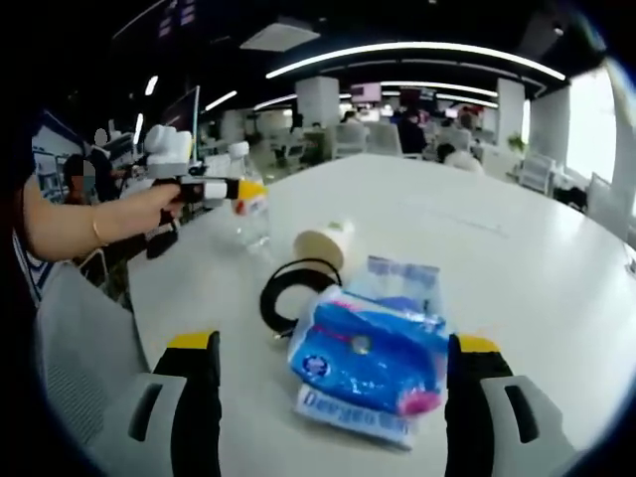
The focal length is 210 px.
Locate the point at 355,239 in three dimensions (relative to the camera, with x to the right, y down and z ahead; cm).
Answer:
(4.6, -0.5, 36.8)

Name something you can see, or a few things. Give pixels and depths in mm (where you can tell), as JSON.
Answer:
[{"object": "bottle", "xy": [249, 207], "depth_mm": 311}, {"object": "blue tissue pack", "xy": [372, 355], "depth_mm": 153}, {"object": "paper cup", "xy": [326, 243], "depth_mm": 269}, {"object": "black coiled cable", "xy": [293, 291]}]

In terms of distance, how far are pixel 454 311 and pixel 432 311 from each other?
0.041 metres

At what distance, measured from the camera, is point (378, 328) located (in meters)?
0.155

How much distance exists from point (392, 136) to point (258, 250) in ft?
7.459

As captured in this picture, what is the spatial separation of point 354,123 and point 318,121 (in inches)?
119.79

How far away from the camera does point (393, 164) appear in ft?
2.765

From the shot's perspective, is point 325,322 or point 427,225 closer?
point 325,322

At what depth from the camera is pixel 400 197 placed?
0.520 m

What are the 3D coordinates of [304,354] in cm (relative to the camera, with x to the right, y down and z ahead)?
(-1.9, 8.8, 14.9)

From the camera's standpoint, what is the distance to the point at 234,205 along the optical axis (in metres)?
0.314

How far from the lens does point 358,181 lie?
652mm

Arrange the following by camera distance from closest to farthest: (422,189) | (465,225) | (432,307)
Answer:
(432,307), (465,225), (422,189)

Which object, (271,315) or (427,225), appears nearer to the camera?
(271,315)

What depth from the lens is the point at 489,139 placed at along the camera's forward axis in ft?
11.646

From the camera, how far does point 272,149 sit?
4.933 m

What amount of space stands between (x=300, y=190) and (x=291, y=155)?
11.470ft

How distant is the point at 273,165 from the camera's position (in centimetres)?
448.9
